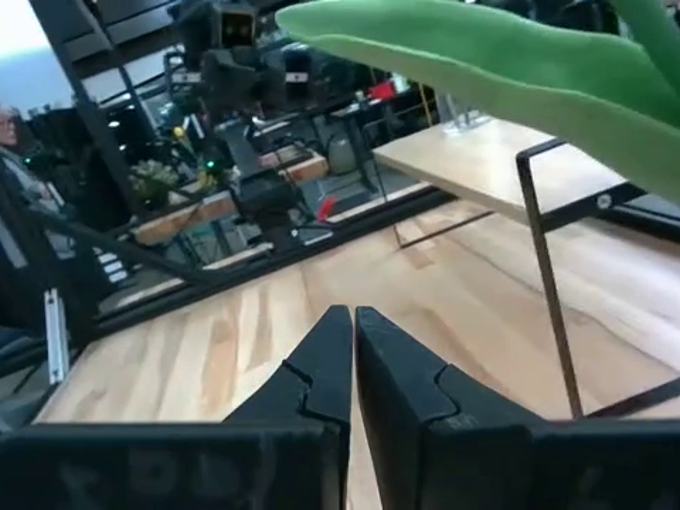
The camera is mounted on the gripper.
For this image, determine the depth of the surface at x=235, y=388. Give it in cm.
46.8 cm.
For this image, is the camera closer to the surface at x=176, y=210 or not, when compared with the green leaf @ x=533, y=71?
no
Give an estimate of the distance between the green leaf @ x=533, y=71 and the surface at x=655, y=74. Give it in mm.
It comes to 18 mm.
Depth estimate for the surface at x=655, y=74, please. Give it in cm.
The camera is 7.5 cm from the surface at x=655, y=74.
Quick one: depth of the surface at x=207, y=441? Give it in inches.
1.3 in, roughly.
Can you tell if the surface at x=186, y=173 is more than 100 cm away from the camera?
yes
